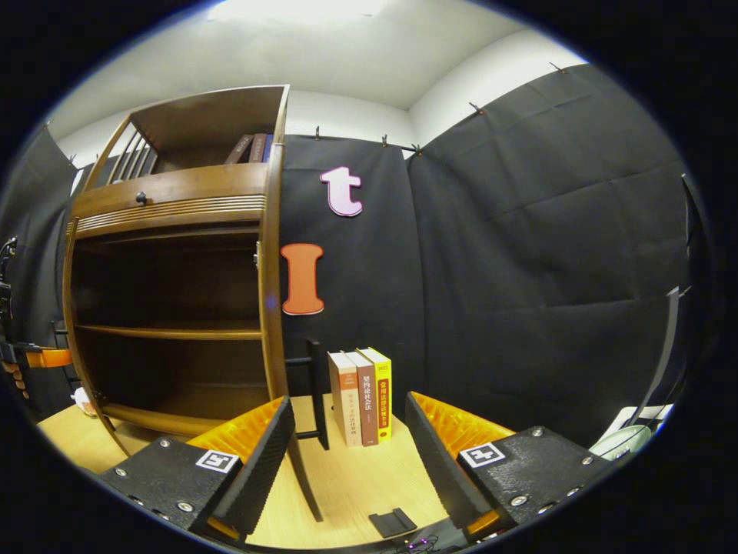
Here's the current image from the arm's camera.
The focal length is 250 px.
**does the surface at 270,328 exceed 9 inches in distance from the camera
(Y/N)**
N

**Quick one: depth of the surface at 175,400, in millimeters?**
Looks like 518 millimeters.

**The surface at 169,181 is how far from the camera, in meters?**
Estimated at 0.349 meters.

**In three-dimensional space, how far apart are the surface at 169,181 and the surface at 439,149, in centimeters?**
That's roughly 123.0 centimeters.

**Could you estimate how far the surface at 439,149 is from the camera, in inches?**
It's 43.9 inches away.

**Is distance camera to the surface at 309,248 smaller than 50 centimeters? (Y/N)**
N

